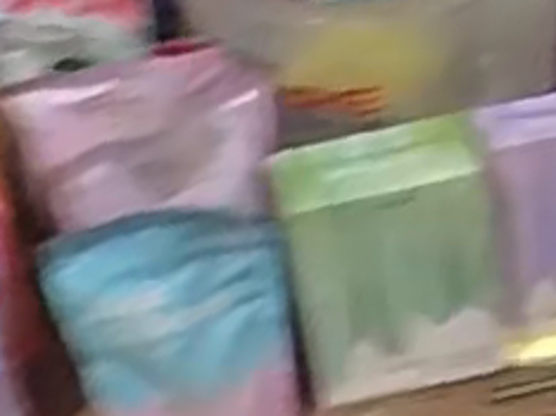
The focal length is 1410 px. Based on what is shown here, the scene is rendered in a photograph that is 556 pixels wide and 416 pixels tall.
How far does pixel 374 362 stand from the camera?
0.804 m

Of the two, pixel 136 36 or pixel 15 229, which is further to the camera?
pixel 136 36

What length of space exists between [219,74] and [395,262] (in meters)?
0.148

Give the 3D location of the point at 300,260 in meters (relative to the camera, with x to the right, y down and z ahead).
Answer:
(0.012, 0.028, 0.752)

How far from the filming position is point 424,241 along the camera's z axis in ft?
2.484

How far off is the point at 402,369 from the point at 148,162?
19.4cm

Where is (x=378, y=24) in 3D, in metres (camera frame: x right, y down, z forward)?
(0.056, -0.102, 0.795)

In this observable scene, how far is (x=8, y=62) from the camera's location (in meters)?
0.823

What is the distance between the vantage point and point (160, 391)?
756 millimetres

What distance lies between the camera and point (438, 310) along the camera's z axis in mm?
791

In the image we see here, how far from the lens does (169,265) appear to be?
0.729 m

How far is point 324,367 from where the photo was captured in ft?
2.621

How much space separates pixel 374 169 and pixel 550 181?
0.097m

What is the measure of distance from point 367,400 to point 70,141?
0.747 ft

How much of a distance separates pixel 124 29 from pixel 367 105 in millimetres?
178

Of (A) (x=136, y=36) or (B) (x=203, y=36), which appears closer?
(B) (x=203, y=36)

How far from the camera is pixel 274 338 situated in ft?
2.516

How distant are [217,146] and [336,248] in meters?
0.092

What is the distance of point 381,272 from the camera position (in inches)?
30.06

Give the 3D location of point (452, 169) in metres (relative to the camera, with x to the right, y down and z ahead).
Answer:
(0.091, -0.020, 0.739)
